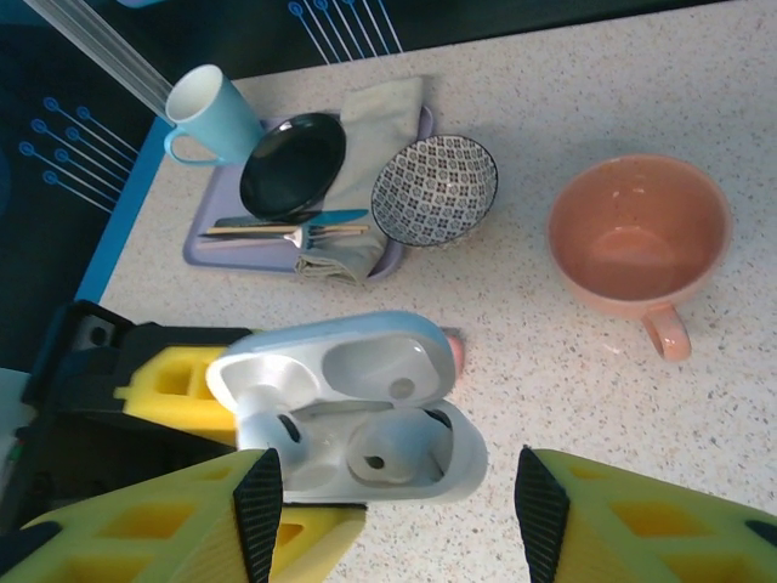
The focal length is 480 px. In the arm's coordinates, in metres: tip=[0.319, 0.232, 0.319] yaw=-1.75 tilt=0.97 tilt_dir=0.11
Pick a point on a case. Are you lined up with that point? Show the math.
Case: at (364, 364)
Where the gripper would land if lowered straight down: (440, 483)
Error right in the image ≈ -0.009 m
Error up in the image ≈ 0.024 m
Image right, in the arm's axes = (cos(yaw), sin(yaw)) = (cos(-1.75), sin(-1.75)) = (-0.178, -0.984)
Image up, in the arm's axes = (-sin(yaw), cos(yaw)) = (0.984, -0.178)
Move = error right × image right + error up × image up = -0.009 × (-0.178, -0.984) + 0.024 × (0.984, -0.178) = (0.025, 0.005) m
Target = tip + move = (0.319, 0.232) + (0.025, 0.005) = (0.344, 0.237) m
Length of the move = √(0.025² + 0.005²) = 0.025 m
Lined up (within 0.02 m)? 0.025 ≥ 0.02, so no
